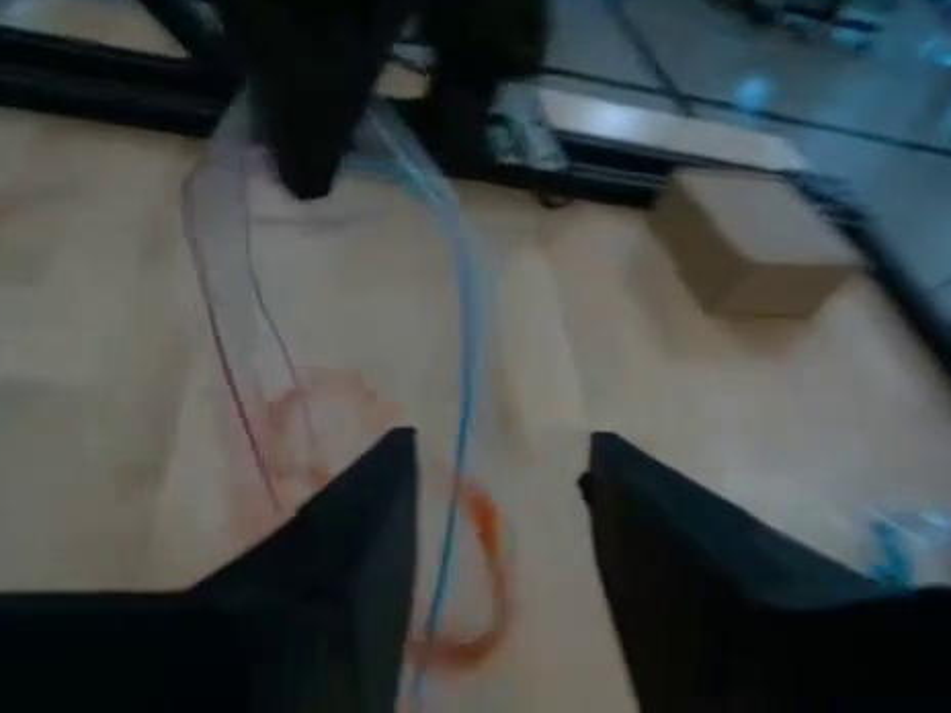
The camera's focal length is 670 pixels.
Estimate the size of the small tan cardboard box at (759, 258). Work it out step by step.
Real size ≈ 14.1 cm
Endpoints: (678, 173), (811, 312)
Size in pixels = sqrt((811 - 678)^2 + (312 - 173)^2) = 192 px
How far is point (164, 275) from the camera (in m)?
0.376
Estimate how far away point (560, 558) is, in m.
0.312
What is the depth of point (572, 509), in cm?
33.2
